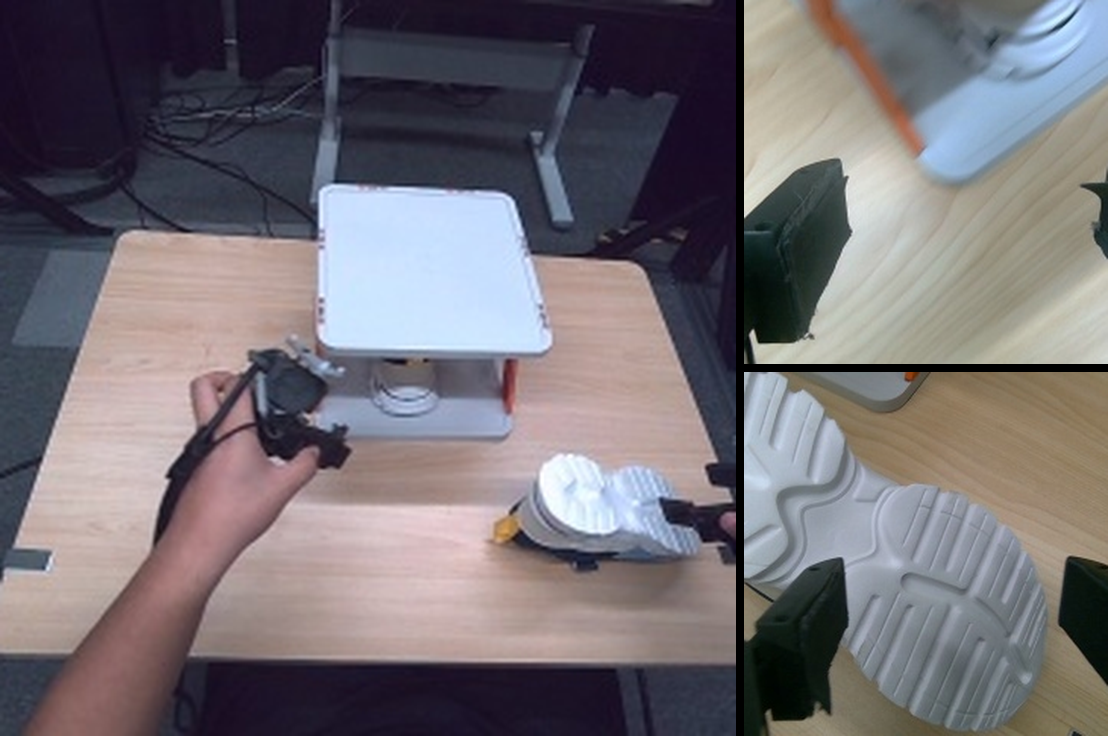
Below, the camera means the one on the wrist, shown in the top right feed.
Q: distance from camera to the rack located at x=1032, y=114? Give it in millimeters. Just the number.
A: 235
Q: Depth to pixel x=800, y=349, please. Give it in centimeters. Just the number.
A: 21.6
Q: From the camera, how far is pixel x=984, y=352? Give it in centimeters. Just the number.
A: 19.7
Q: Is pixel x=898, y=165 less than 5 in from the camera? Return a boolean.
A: False
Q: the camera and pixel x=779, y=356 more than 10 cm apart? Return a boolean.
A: True
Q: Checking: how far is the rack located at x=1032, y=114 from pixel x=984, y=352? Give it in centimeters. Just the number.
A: 14.4
